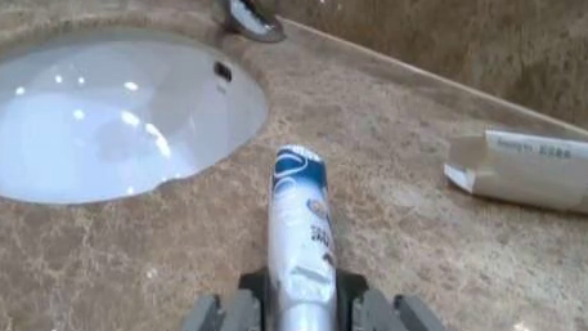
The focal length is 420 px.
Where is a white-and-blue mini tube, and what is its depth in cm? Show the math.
Location: (299, 228)
Opposite edges: (268, 240), (333, 240)
Apparent size = 333 - 268 = 65 px
True size ≈ 3.5 cm
Distance = focal length * true size / apparent size = 420 * 3.5 / 65 = 22.6 cm
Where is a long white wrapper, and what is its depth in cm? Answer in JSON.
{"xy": [566, 173], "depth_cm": 26.5}
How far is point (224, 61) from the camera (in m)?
0.579
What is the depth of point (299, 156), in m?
0.264
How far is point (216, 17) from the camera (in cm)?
63.5
